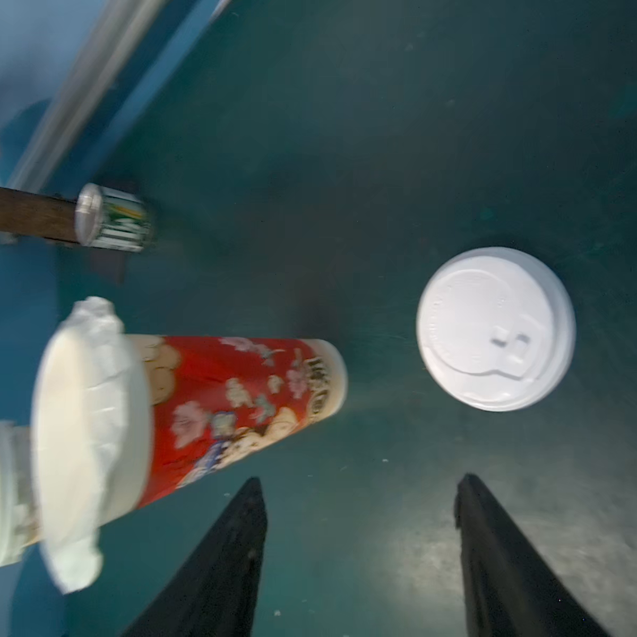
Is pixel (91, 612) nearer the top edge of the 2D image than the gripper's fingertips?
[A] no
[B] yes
[A] no
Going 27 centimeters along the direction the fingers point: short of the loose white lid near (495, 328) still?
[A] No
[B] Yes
[A] No
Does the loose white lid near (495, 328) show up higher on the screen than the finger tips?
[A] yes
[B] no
[A] yes
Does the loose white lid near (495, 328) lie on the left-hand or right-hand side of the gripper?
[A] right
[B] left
[A] right
